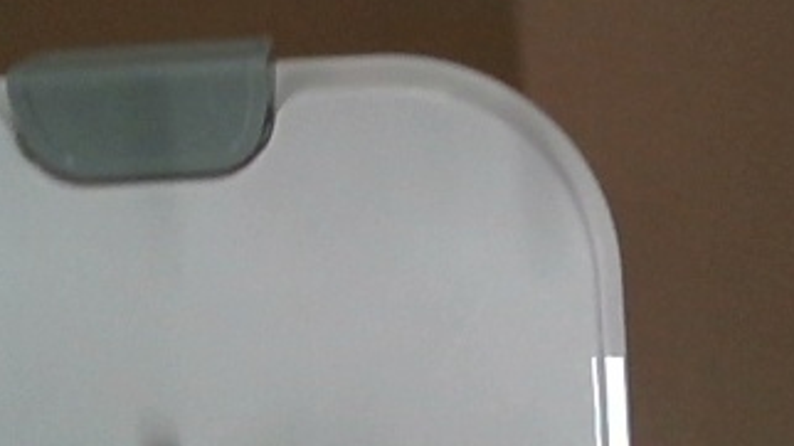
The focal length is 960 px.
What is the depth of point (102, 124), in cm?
23.1
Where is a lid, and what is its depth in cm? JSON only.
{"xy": [331, 363], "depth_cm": 24.4}
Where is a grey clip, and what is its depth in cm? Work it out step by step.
Position in the image: (139, 114)
Edges: (15, 122), (273, 105)
Span in pixels = √((273 − 15)² + (122 − 105)²) = 259 px
Physical span ≈ 6.2 cm
Distance = focal length × physical span / span in pixels = 960 × 6.2 / 259 = 23.0 cm
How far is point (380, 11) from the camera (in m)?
0.39
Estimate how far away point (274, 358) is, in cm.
24.4
